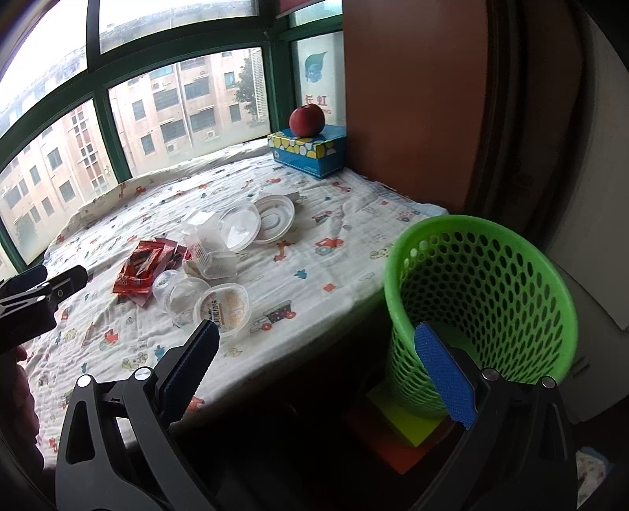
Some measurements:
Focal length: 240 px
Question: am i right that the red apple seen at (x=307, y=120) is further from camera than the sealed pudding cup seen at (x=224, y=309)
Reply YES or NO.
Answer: YES

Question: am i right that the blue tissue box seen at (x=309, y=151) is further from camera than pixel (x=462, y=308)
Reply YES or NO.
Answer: YES

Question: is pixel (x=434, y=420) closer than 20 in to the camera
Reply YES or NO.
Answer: YES

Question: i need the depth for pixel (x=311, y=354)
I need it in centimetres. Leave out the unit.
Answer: 25.4

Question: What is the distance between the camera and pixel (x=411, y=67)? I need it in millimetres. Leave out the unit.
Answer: 288

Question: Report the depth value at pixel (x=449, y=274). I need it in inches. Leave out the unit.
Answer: 13.9

